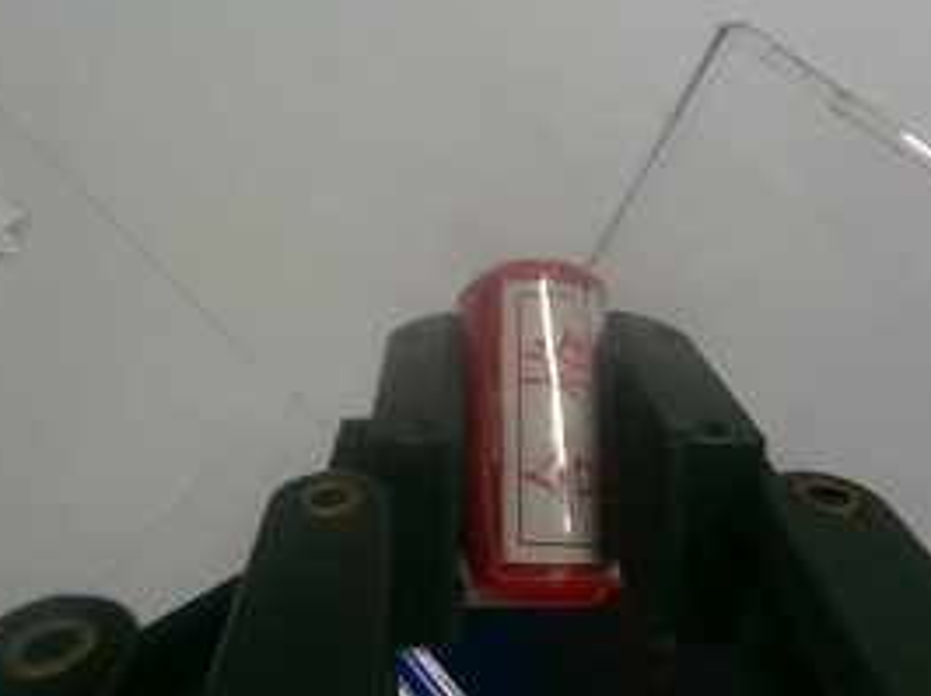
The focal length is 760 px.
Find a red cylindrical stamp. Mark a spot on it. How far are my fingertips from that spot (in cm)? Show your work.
Where the fingertips would meet: pixel (524, 379), depth ~ 11.2 cm
Red cylindrical stamp: pixel (530, 309), depth ~ 10.2 cm
Ahead = object depth - fingertip depth = 10.2 - 11.2 = -1.0 cm
Right of the fingertips ~ 0.0 cm
Down from the fingertips ~ -1.0 cm
Total distance = sqrt(ahead**2 + right**2 + down**2) = sqrt((-1.0)**2 + 0.0**2 + (-1.0)**2) = 1.4 cm
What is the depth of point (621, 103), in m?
0.251
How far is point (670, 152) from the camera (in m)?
0.241
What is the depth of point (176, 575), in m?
0.182
